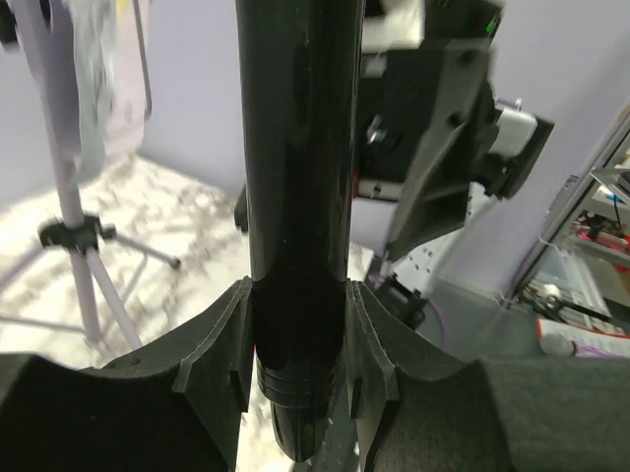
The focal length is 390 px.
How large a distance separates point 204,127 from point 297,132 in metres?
0.950

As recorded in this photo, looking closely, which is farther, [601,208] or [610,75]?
[601,208]

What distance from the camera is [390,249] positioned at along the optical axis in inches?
7.28

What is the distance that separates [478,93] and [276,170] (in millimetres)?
151

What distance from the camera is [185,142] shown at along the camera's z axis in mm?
1010

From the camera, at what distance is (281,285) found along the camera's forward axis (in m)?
0.119

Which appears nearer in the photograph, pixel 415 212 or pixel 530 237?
pixel 415 212

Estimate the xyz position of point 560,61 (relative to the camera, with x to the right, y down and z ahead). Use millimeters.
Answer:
(417, -309, 657)

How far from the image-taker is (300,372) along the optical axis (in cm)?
13.1

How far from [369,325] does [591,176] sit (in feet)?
2.629

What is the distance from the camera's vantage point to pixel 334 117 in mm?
102

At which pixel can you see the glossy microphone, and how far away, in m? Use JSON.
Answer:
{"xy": [300, 177], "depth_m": 0.105}

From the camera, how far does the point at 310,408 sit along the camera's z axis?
0.455 ft

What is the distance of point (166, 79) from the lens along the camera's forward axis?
3.065ft

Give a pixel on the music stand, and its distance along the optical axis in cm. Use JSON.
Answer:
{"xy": [74, 236], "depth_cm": 41.0}

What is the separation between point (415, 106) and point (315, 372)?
169 mm

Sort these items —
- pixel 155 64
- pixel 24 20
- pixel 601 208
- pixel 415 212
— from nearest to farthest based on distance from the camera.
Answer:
pixel 415 212 → pixel 24 20 → pixel 601 208 → pixel 155 64

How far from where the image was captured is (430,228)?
214 millimetres

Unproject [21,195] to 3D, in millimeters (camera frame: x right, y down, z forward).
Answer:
(-619, -95, 794)
